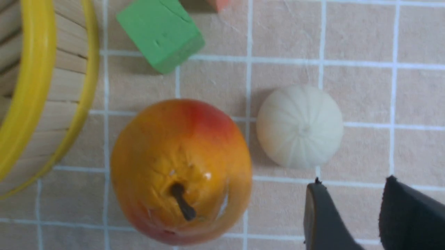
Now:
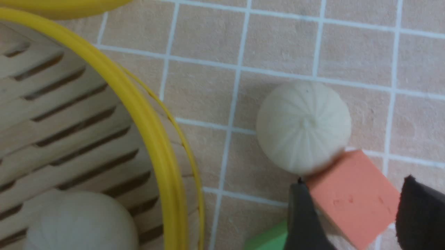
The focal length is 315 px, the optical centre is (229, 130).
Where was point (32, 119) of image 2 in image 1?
out of view
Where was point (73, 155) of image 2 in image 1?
out of view
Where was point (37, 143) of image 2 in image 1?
out of view
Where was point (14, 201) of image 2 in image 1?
out of view
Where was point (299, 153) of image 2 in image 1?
moved
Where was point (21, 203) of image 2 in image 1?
out of view
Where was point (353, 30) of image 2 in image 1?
out of view
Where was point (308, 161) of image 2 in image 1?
moved
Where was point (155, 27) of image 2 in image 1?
out of view
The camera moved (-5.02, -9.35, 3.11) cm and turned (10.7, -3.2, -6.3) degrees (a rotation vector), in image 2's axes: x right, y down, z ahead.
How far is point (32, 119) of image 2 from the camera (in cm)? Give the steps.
Match in image 1: out of view, so can't triangulate
Estimated depth ≈ 18.0 cm
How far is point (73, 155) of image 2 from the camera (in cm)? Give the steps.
Match in image 1: out of view, so can't triangulate
Estimated depth ≈ 17.4 cm
